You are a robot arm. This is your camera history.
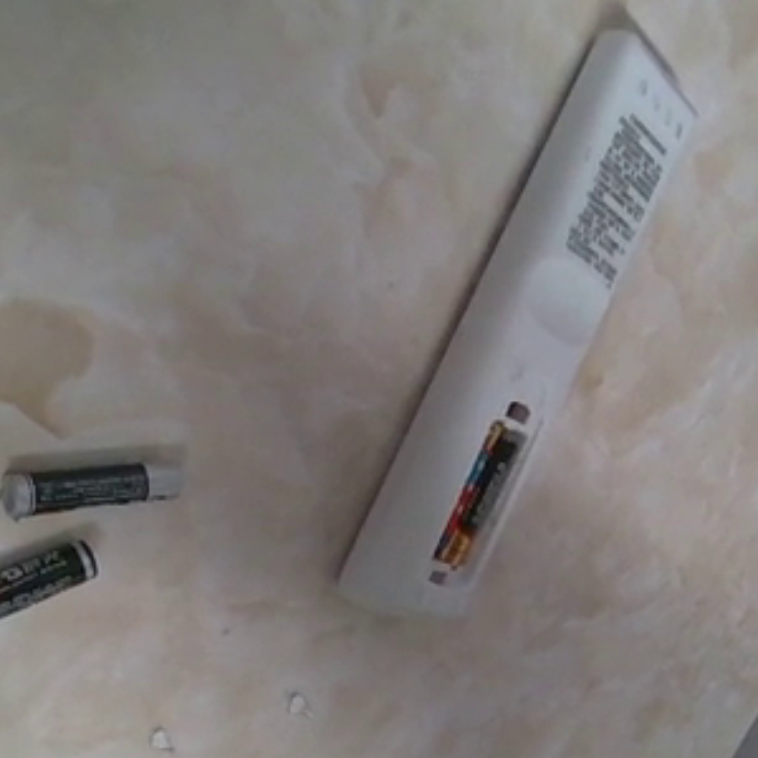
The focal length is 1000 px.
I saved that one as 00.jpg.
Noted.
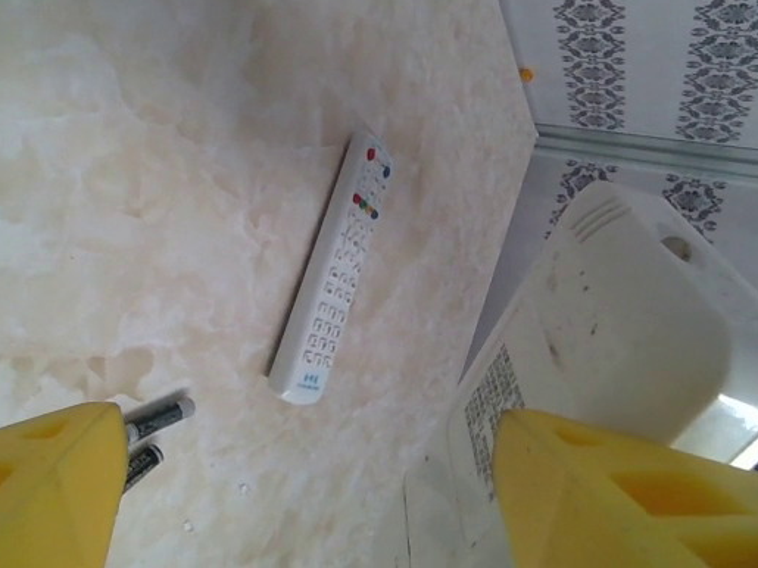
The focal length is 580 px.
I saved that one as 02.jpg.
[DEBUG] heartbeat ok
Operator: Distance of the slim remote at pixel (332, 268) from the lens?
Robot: 37.4 cm
